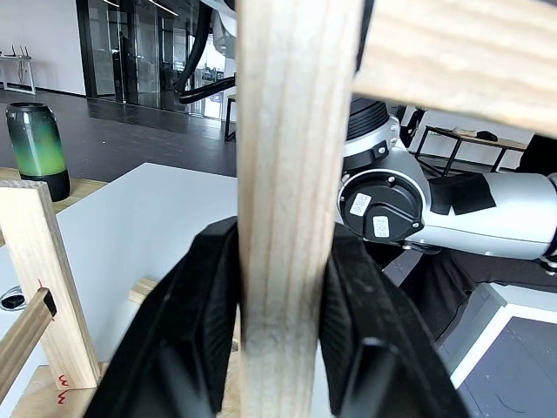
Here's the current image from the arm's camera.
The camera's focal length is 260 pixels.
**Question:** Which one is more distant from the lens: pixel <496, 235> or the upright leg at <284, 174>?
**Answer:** In this photo, of pixel <496, 235> and the upright leg at <284, 174>, the more distant one is pixel <496, 235>.

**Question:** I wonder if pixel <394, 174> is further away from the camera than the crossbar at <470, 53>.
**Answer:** Yes.

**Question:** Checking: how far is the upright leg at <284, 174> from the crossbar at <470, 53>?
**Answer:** A string stretched from the upright leg at <284, 174> to the crossbar at <470, 53> would measure 6.9 cm.

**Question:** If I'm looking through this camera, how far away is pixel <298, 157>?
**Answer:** The camera is separated from pixel <298, 157> by 6.2 cm.

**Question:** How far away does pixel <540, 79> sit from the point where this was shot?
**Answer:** The distance between the lens and pixel <540, 79> is 8.1 cm.

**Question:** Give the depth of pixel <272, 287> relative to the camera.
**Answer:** Pixel <272, 287> appears at a camera distance of 7.1 cm.

